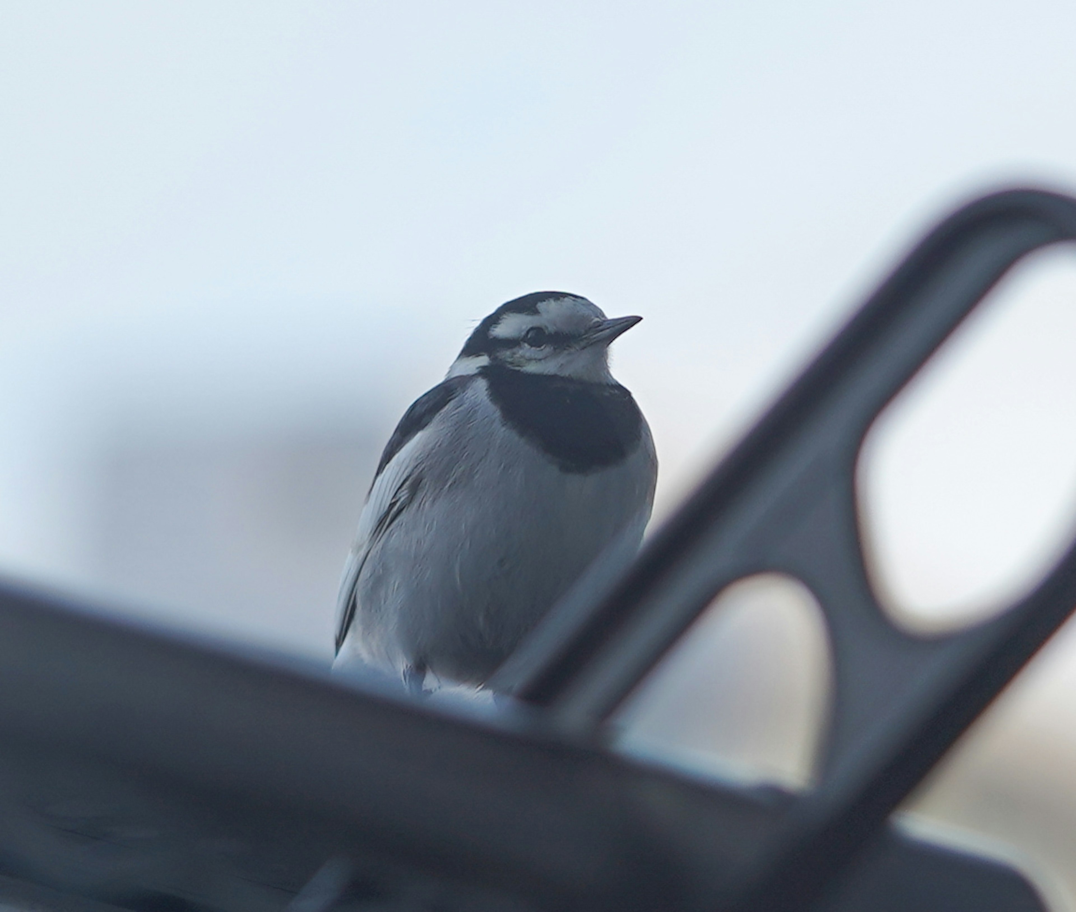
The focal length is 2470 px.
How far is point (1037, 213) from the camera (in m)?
0.271
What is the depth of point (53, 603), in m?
0.256
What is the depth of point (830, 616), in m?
0.272
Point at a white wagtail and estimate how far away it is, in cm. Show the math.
Pixel: (495, 495)
Edges: (389, 669), (605, 317)
Size in the image = √((605 − 389)² + (669 − 317)²) = 413 px
True size ≈ 8.7 cm
Distance = focal length × true size ÷ size in the image = 2470 × 8.7 ÷ 413 = 52.0 cm
